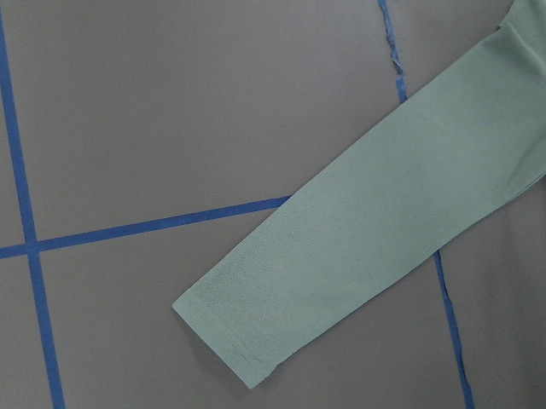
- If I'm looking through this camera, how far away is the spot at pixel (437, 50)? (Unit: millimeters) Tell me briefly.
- I'd estimate 462 millimetres.
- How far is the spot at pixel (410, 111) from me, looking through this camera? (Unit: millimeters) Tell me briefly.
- I'd say 447 millimetres.
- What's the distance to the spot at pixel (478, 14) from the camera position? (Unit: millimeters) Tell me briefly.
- It's about 476 millimetres away.
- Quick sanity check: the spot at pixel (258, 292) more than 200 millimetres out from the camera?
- Yep
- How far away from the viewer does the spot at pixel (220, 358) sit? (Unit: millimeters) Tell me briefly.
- That's 391 millimetres.
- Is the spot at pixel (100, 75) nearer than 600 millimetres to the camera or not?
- Yep
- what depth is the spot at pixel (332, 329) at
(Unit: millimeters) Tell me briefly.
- Its depth is about 413 millimetres.
